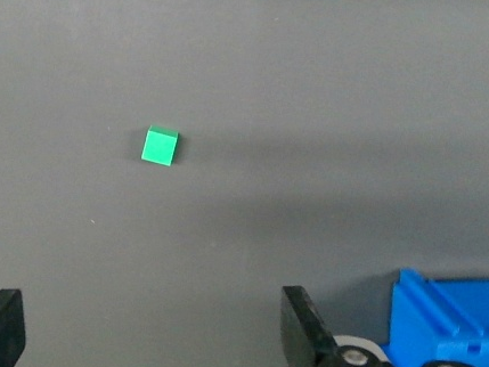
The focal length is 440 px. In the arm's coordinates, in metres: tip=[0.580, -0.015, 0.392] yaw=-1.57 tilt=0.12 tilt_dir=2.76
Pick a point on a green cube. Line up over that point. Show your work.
Green cube: at (161, 141)
Spot straight below the gripper: (187, 136)
Offset right in the picture: about -0.031 m
Offset up in the picture: about -0.003 m
Picture right, in the arm's axes = (cos(yaw), sin(yaw)) = (cos(-1.57), sin(-1.57)) = (0.001, -1.000)
Picture up, in the arm's axes = (-sin(yaw), cos(yaw)) = (1.000, 0.001)
Move = offset right * picture right + offset up * picture up = -0.031 * (0.001, -1.000) + (-0.003) * (1.000, 0.001) = (-0.003, 0.031) m
Target = tip + move = (0.580, -0.015) + (-0.003, 0.031) = (0.577, 0.016) m
Length of the move = sqrt((-0.003)^2 + 0.031^2) = 0.031 m
Lined up to begin with (within 0.02 m)? 0.031 >= 0.02, so no
